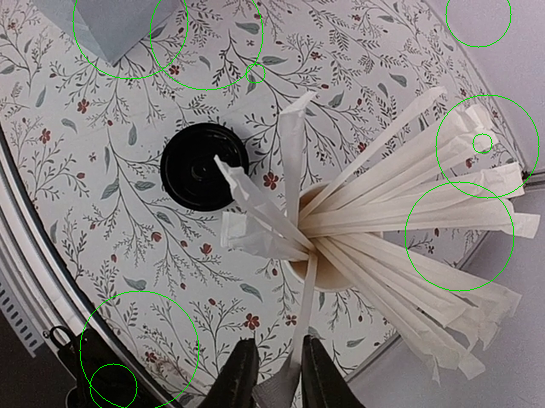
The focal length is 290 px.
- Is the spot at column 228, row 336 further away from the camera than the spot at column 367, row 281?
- Yes
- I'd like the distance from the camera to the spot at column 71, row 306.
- 27.0 centimeters
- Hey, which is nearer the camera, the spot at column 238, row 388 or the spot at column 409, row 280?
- The spot at column 238, row 388
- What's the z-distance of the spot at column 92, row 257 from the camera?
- 28.1 centimeters
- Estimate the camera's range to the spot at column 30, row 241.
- 26.4 centimeters
